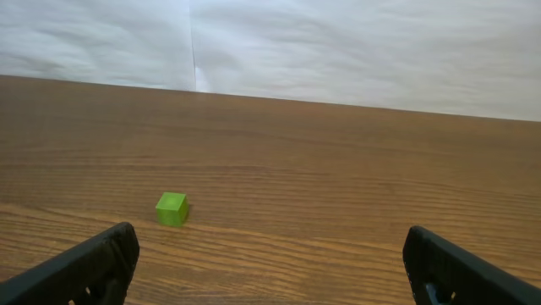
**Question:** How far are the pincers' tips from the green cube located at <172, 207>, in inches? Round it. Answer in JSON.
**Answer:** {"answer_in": 9}

